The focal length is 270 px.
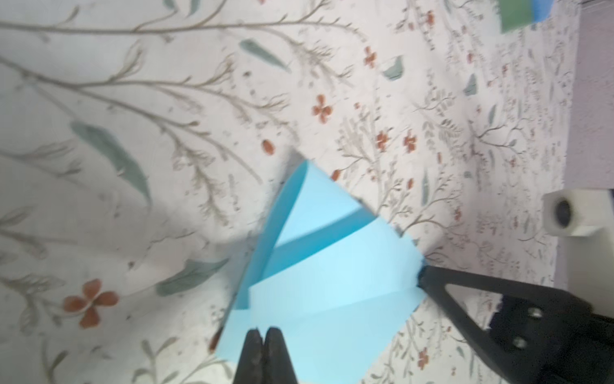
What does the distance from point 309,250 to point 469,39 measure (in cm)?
25.9

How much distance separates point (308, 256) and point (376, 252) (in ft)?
0.198

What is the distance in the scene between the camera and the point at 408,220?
0.732ft

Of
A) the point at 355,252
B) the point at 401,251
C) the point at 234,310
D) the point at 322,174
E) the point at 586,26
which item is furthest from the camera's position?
the point at 586,26

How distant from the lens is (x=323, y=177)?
150 millimetres

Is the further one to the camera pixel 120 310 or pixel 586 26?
pixel 586 26

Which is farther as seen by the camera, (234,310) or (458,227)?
(458,227)

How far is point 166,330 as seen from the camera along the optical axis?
0.101 meters

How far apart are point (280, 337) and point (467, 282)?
7.20 inches

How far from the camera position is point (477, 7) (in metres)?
0.291

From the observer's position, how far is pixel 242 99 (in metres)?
0.119

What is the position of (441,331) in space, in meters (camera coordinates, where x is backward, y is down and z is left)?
(-0.273, 0.118, -0.118)

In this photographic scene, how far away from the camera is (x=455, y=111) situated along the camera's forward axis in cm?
26.8

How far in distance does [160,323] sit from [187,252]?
27 millimetres

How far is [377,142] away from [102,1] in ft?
0.522

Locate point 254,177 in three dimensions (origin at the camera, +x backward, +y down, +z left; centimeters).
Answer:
(-12.6, -0.6, 2.5)

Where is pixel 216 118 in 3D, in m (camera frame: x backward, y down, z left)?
(-0.111, -0.029, 0.039)

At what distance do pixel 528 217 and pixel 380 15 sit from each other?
1.295 ft

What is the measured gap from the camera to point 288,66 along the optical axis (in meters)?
0.136

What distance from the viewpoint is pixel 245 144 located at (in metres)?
0.121

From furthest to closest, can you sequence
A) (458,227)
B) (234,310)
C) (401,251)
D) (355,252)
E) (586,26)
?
1. (586,26)
2. (458,227)
3. (401,251)
4. (355,252)
5. (234,310)

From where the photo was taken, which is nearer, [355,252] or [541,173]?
[355,252]

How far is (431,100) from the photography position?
23.8 cm
